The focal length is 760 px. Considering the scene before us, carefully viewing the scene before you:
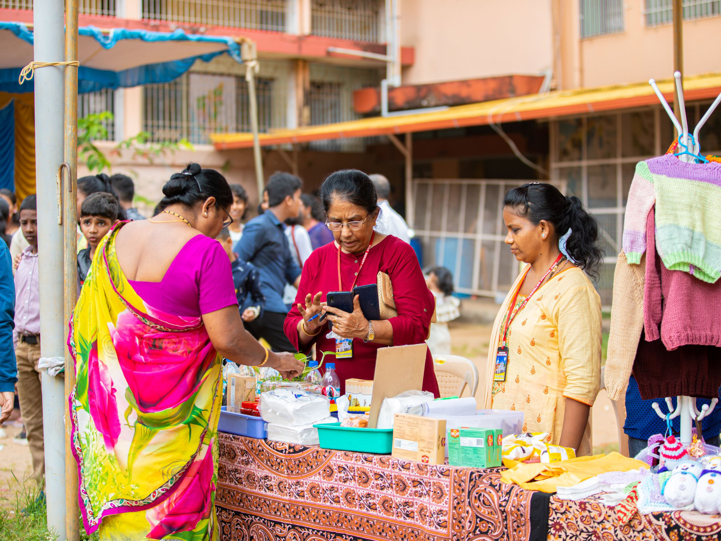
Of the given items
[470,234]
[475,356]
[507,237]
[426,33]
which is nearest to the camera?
[507,237]

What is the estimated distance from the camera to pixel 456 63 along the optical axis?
556 inches

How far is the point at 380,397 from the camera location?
2.51 metres

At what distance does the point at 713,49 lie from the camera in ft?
33.7

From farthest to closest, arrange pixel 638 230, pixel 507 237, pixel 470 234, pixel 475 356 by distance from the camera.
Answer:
1. pixel 470 234
2. pixel 475 356
3. pixel 507 237
4. pixel 638 230

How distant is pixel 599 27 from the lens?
11914mm

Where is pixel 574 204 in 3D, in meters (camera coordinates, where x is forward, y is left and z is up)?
(2.78, -0.78, 0.24)

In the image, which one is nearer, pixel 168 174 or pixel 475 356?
pixel 475 356

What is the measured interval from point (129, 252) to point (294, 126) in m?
13.6

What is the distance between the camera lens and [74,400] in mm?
2588

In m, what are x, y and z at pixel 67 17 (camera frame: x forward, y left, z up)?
(2.87, 1.12, 0.96)

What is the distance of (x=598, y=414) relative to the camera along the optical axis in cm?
649

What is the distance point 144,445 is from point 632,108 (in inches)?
352

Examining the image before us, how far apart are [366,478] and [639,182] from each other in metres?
1.28

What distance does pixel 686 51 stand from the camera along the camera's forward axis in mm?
10572

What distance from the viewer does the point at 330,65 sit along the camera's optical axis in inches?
645

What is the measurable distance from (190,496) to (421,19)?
13638mm

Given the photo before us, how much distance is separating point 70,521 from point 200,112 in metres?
12.5

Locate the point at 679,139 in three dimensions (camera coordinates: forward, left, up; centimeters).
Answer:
(245, -103, 42)

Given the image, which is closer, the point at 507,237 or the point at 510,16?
the point at 507,237

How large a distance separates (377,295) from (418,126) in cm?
848

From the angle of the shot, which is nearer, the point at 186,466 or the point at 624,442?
the point at 186,466

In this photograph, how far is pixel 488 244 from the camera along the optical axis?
12.2 meters
